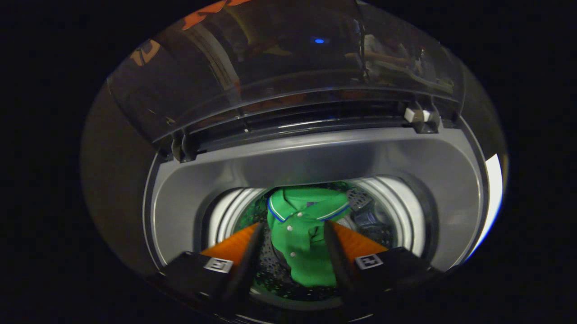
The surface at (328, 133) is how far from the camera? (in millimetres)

111

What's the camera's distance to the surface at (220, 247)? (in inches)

3.5

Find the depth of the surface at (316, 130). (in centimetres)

11.5

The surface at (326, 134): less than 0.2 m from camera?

Yep

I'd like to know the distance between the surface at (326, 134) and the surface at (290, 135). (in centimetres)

2.9

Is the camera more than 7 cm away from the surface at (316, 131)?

Yep

